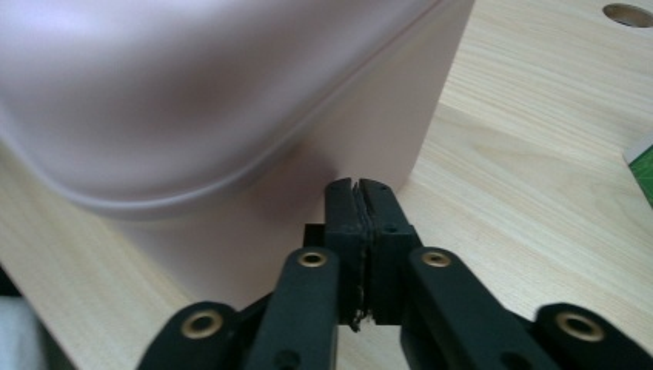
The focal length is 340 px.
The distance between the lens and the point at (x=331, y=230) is 8 cm.
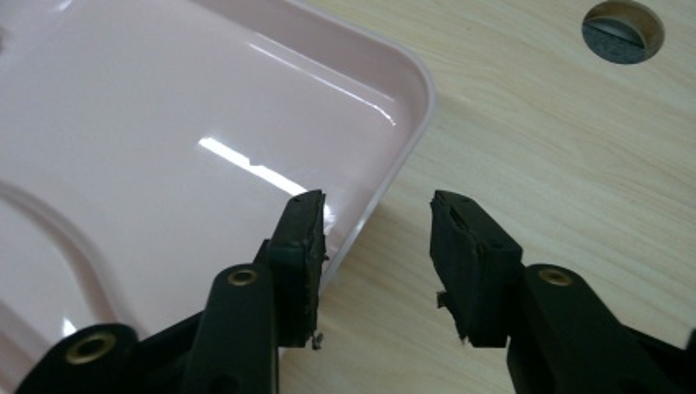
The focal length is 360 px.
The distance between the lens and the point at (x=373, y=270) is 21 cm.
